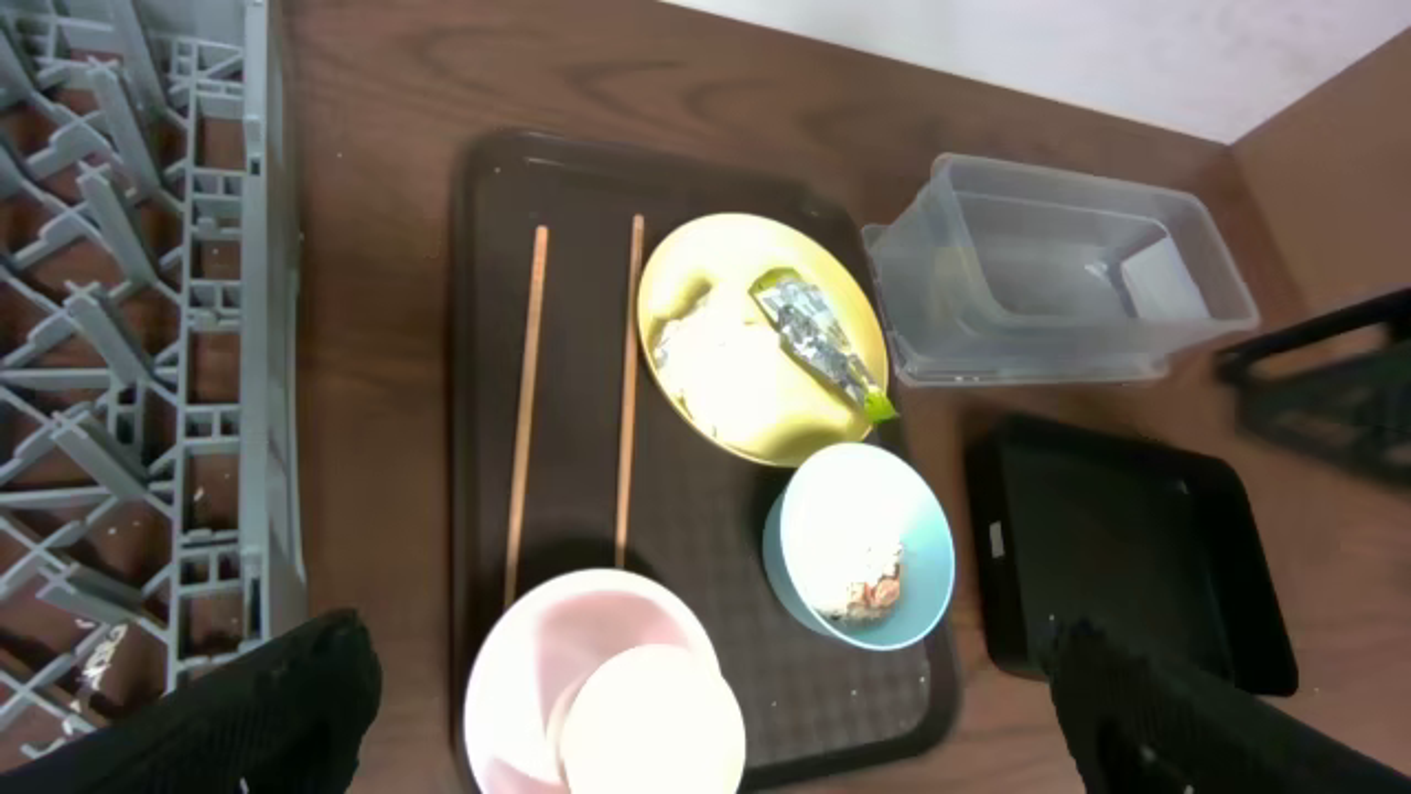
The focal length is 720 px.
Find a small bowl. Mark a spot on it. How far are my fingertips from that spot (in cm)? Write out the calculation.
Where the fingertips would meet: at (703, 652), depth: about 9.5 cm
Small bowl: at (854, 492), depth: about 45.9 cm
Ahead = object depth - fingertip depth = 45.9 - 9.5 = 36.4 cm
Right of the fingertips: about 9.3 cm
Down from the fingertips: about 2.7 cm
Total distance = sqrt(ahead^2 + right^2 + down^2) = sqrt(36.4^2 + 9.3^2 + 2.7^2) = 37.7 cm
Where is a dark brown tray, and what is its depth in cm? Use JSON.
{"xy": [849, 709], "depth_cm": 42.2}
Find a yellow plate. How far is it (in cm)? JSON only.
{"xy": [790, 417], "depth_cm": 47.6}
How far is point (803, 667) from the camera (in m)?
0.419
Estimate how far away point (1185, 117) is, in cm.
85.3
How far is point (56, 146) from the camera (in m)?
0.338
